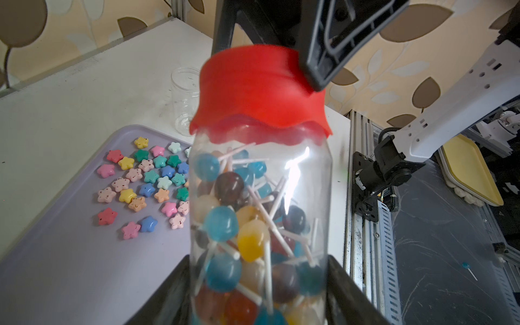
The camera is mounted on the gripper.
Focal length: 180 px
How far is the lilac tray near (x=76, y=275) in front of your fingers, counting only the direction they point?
0.087 metres.
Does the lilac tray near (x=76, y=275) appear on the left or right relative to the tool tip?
Left.
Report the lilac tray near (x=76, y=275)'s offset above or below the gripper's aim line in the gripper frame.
Down: 0.145 metres.
